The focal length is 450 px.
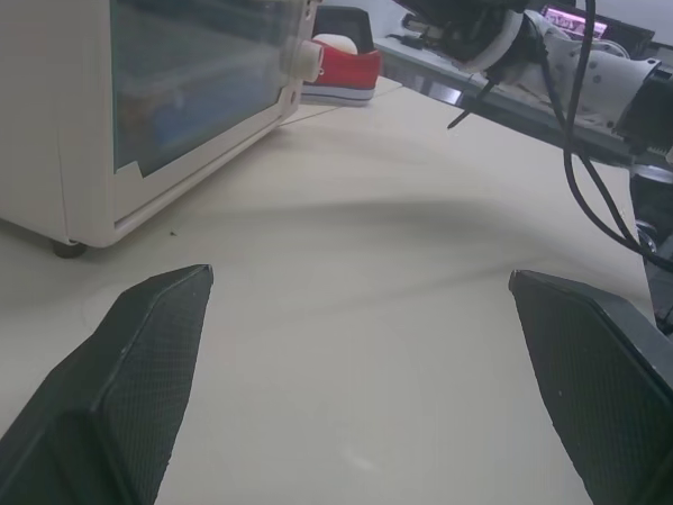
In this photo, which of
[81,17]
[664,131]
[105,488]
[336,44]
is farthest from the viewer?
[336,44]

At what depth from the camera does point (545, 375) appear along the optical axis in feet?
0.282

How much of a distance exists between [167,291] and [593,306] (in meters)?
0.073

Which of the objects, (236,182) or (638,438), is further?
(236,182)

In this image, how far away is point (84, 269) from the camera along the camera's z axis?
218 millimetres

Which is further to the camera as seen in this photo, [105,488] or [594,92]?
[594,92]

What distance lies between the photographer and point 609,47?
333 mm

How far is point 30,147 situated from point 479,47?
28.6cm

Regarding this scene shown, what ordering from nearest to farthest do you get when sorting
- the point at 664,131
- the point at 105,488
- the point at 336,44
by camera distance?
the point at 105,488
the point at 664,131
the point at 336,44

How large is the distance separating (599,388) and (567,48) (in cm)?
33.3

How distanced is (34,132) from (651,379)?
0.702 ft

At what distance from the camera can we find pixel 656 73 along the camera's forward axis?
0.305 metres

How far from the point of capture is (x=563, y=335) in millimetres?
80

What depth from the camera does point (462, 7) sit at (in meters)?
0.302

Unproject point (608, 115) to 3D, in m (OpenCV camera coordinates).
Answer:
(0.200, -0.101, 0.324)

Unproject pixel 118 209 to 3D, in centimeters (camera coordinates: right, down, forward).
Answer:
(-10.2, -2.0, 20.4)

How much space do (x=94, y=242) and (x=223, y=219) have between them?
0.097m

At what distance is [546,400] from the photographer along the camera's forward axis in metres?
0.085

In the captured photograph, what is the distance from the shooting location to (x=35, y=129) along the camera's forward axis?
0.176 metres

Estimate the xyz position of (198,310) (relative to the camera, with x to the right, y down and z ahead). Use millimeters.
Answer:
(-29, 12, 92)

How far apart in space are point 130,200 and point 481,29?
0.851 feet

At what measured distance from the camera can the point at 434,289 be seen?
0.951ft

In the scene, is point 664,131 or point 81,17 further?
point 664,131
